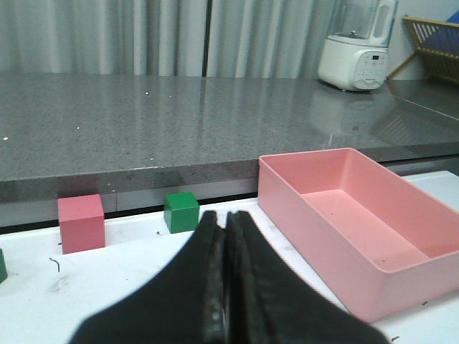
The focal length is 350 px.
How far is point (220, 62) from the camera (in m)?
1.254
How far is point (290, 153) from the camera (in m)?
0.685
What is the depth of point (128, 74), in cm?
114.5
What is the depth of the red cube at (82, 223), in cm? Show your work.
True size ~ 8.1 cm
Opposite edges: (79, 196), (85, 250)
Size in the image = sqrt((85 - 79)**2 + (250 - 196)**2) = 54 px
Depth = focal length * true size / size in the image = 350 * 8.1 / 54 = 52.5 cm
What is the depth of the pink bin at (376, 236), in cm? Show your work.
True size ~ 32.1 cm
Opposite edges: (309, 152), (434, 297)
Size in the image = sqrt((434 - 309)**2 + (297 - 152)**2) = 191 px
Depth = focal length * true size / size in the image = 350 * 32.1 / 191 = 58.8 cm
